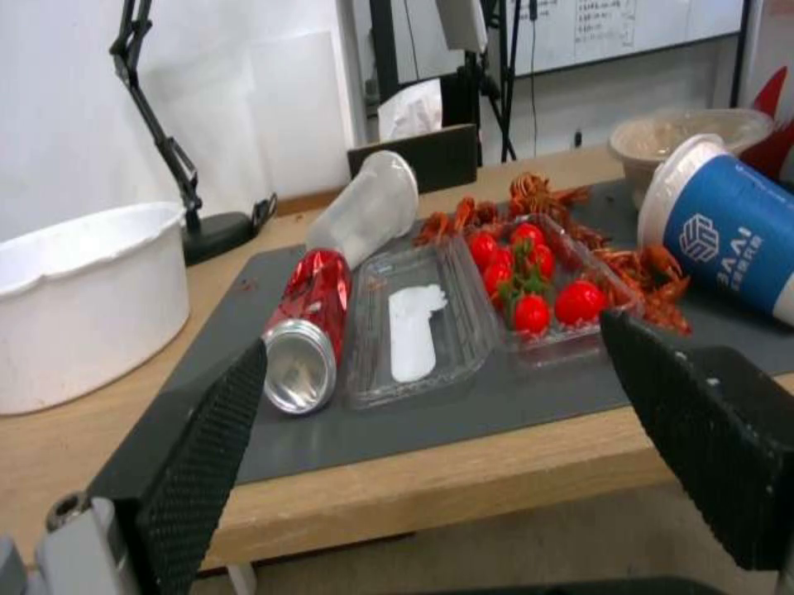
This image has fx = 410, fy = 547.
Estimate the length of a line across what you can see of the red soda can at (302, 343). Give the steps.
Real size ≈ 13.7 cm
Edge pixels: (293, 413), (316, 249)
Size in the image = sqrt((316 - 293)^2 + (413 - 249)^2) = 166 px
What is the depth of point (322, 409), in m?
0.29
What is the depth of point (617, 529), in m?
1.05
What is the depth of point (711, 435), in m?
0.08
